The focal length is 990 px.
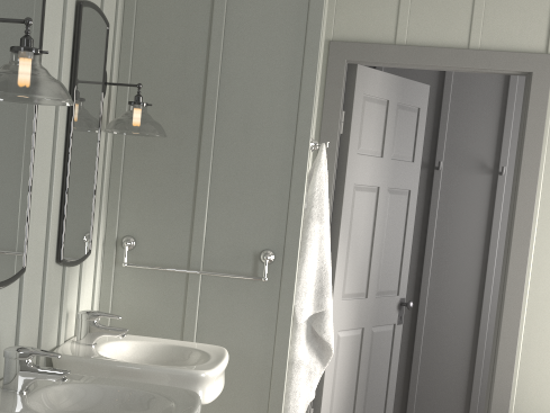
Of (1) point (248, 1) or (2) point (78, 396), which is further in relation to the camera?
(1) point (248, 1)

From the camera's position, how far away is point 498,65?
189 inches

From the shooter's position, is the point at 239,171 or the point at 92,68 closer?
the point at 92,68

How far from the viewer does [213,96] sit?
3843 mm

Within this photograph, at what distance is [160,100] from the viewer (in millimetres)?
3865

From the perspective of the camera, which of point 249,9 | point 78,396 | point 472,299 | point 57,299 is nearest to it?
point 78,396

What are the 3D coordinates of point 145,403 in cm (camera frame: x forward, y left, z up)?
(272, 36, -55)

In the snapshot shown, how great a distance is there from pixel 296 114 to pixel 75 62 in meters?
1.01

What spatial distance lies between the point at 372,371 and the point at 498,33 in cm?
182

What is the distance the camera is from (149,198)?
387 centimetres

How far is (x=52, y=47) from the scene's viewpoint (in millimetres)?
2903

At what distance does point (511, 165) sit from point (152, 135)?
303 cm

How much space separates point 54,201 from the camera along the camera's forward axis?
302 cm

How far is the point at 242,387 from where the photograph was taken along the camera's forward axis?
12.7 feet

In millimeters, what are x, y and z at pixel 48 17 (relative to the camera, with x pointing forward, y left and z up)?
(2842, 648, 545)

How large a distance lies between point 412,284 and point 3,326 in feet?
12.6

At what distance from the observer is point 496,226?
241 inches

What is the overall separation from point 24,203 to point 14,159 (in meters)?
0.17

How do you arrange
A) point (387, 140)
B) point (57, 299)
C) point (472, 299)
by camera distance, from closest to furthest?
point (57, 299)
point (387, 140)
point (472, 299)

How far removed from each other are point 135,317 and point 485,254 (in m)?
2.88

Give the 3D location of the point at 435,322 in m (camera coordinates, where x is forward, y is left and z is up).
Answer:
(6.15, -0.96, -0.70)

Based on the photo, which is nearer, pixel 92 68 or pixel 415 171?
pixel 92 68

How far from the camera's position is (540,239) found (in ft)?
15.8
